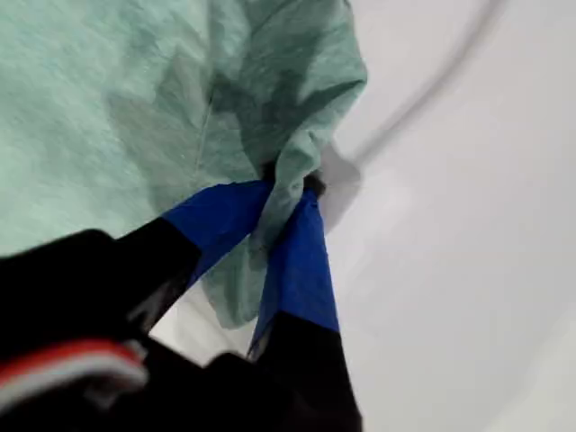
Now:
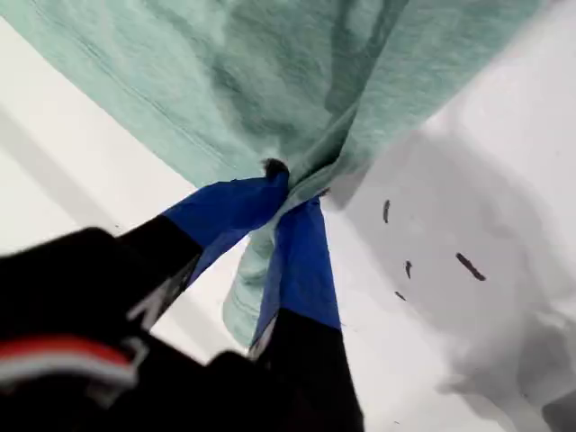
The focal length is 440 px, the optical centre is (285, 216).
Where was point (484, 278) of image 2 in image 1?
hidden
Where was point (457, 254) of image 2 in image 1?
hidden
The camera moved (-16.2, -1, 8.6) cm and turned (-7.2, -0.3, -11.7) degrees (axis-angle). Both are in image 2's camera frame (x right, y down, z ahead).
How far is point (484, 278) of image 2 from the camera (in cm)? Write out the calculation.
Match in image 1: hidden, so can't triangulate
Estimated depth ≈ 17.1 cm
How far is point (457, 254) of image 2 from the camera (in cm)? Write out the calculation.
Match in image 1: hidden, so can't triangulate
Estimated depth ≈ 16.9 cm
